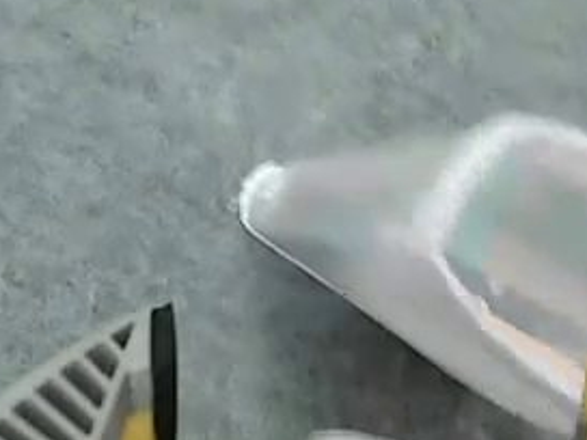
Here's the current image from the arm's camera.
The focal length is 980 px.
Operator: How far back from the lens is the spot at pixel (1, 111)? Round it.
Robot: Approximately 13 inches
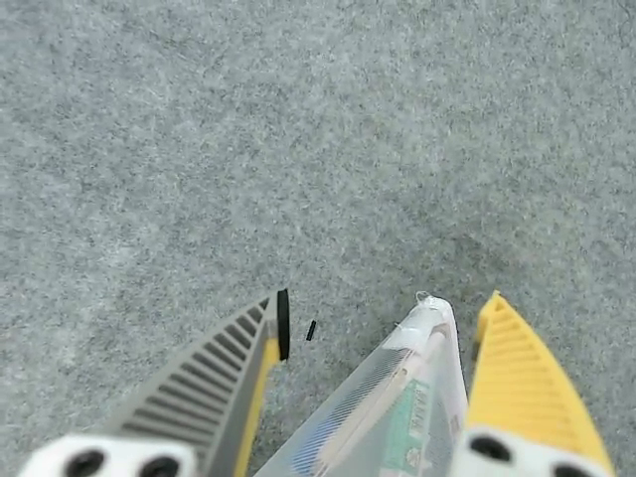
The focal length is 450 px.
Operator: How far back from the lens is the spot at pixel (111, 66)? Round it.
Robot: Approximately 10 inches
